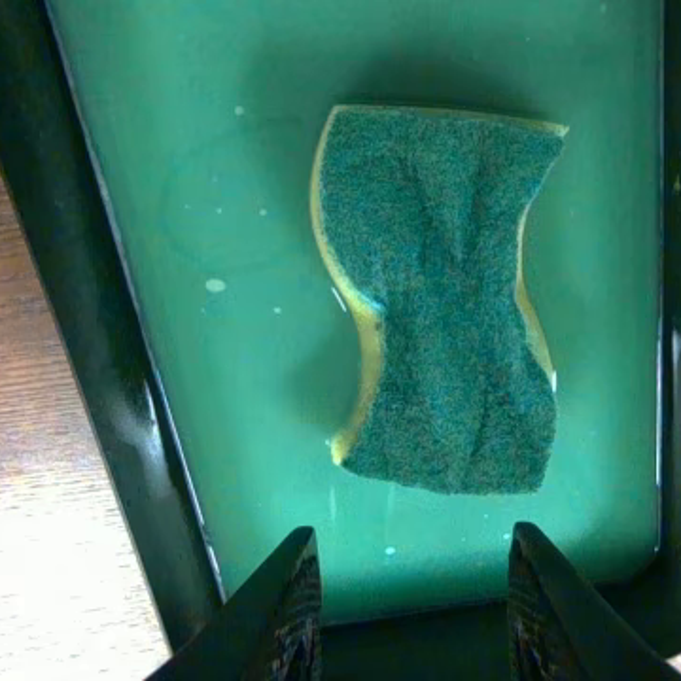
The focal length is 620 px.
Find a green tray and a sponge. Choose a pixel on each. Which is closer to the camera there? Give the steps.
Green tray: at (668, 602), depth ≈ 23.0 cm
Sponge: at (428, 173), depth ≈ 16.8 cm
Depths: 16.8 < 23.0
Answer: sponge
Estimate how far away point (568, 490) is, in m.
0.233
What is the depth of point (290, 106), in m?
0.185
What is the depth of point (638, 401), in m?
0.222
